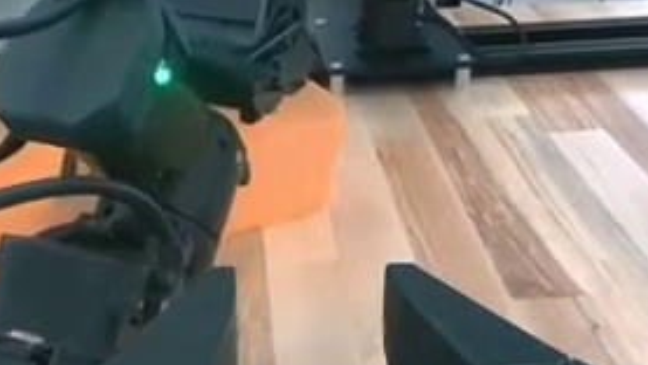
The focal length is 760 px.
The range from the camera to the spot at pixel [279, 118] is 51.1 cm.
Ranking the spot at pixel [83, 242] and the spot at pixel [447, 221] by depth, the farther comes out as the spot at pixel [447, 221].
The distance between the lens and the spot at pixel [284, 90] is 33.3 cm.
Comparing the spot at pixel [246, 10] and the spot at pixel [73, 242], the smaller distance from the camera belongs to the spot at pixel [73, 242].
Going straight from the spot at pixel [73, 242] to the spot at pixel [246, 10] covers 13.4 cm.
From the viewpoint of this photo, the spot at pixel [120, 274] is 24.7 cm away.
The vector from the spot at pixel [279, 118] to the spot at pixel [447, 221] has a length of 12.8 cm.
